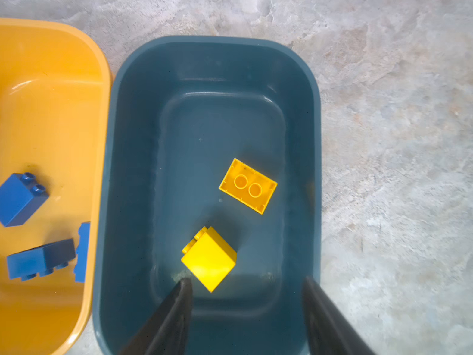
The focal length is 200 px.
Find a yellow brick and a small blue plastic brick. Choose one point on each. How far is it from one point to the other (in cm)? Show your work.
Yellow brick: at (208, 259), depth ≈ 18.0 cm
Small blue plastic brick: at (50, 256), depth ≈ 18.1 cm
Gap across the image ≈ 14.2 cm
Depth gap = 18.1 - 18.0 = 0.1 cm
Total distance = sqrt(gap across the image^2 + depth gap^2) = sqrt(14.2^2 + 0.1^2) = 14.2 cm
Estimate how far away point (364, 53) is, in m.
0.234
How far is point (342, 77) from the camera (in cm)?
23.1
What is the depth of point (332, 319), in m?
0.066
